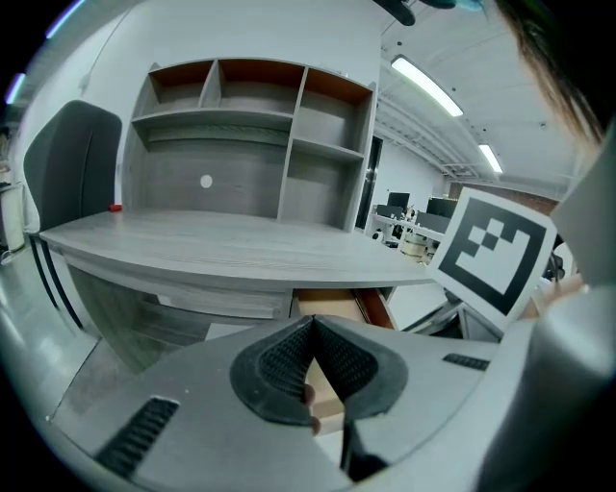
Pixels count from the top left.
the drawer at x=332, y=307 observed depth: 0.30 metres
direct distance the point at x=310, y=174–the drawer at x=332, y=307: 0.48 metres
distance from camera to the point at x=310, y=174: 0.54 metres
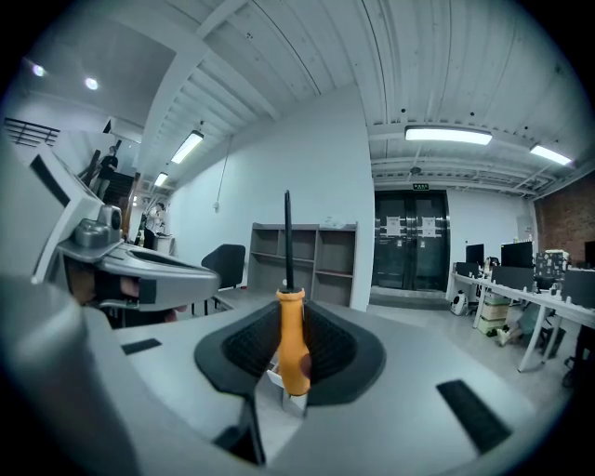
the point at x=235, y=259 observed depth: 1.22 metres
direct distance the orange handle at x=290, y=339–the point at x=387, y=139: 2.64 metres
distance from camera to the point at x=289, y=157: 1.26 metres
